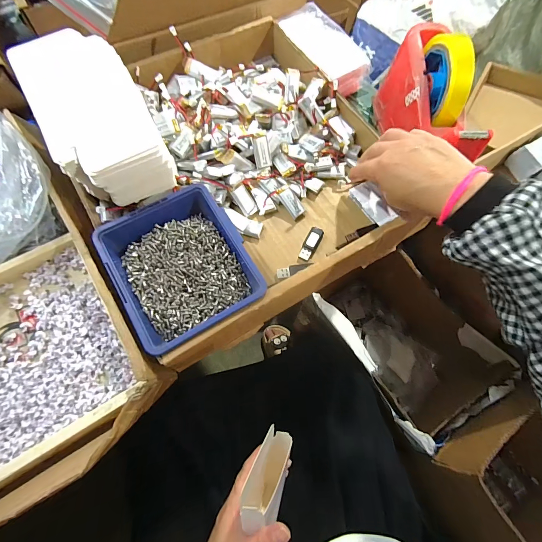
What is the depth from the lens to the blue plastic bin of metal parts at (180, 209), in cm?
31.2
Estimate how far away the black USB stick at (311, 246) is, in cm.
36.7
